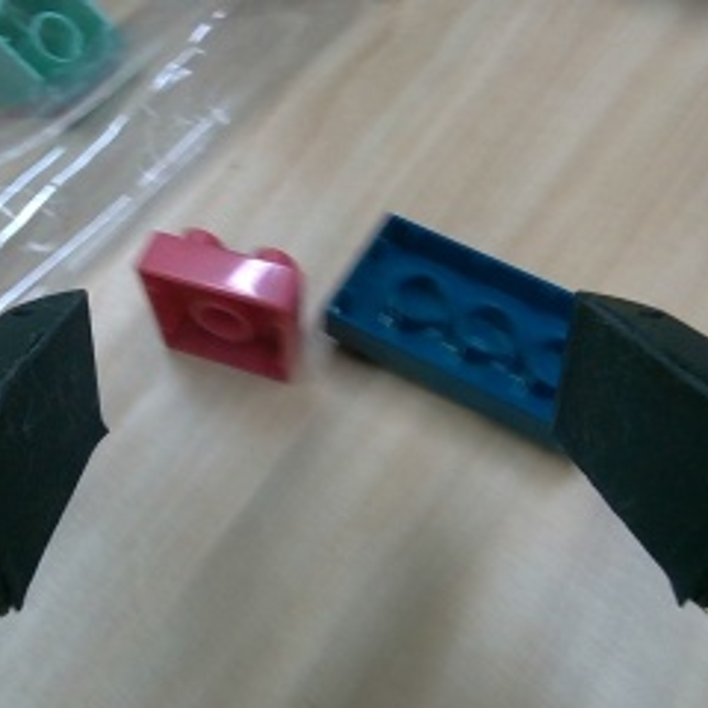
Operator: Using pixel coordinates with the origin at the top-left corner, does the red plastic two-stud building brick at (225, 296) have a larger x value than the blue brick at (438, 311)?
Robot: No
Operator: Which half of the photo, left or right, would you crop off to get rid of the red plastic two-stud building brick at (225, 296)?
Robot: Left
